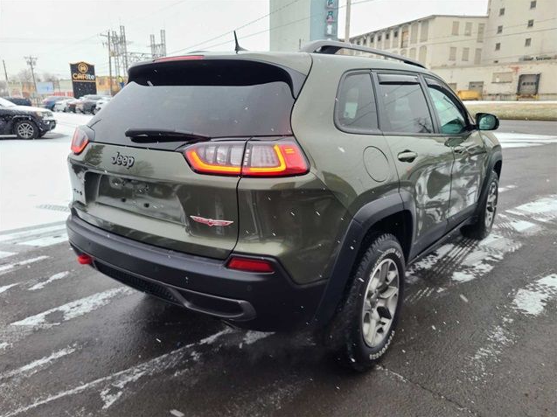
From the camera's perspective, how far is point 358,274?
7.32ft

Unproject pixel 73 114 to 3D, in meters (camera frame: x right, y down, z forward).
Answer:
(-15.07, -6.93, 29.76)

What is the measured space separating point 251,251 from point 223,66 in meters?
1.02

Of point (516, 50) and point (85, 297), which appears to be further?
point (516, 50)

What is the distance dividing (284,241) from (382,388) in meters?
1.11

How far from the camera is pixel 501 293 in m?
3.39

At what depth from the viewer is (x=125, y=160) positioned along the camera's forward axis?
2.18 metres

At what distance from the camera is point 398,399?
2187mm

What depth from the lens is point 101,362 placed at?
246 centimetres

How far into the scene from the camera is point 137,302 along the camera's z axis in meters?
3.18

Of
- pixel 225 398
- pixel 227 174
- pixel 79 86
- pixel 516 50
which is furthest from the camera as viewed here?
pixel 516 50

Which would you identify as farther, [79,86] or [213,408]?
[79,86]

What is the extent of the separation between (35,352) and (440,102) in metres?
3.51

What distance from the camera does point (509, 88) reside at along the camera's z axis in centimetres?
5380

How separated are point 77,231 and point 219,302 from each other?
1.15 metres

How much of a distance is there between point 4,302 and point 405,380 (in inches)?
118

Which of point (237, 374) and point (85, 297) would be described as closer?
point (237, 374)

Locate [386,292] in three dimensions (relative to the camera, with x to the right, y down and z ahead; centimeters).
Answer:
(68, 53, 255)

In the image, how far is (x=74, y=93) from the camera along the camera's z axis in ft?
155

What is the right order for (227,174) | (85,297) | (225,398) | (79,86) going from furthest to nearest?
(79,86), (85,297), (225,398), (227,174)

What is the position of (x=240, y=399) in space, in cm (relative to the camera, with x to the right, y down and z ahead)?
(-20, 102, 216)

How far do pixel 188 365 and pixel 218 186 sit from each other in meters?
1.22

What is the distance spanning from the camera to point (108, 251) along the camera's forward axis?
7.30 ft
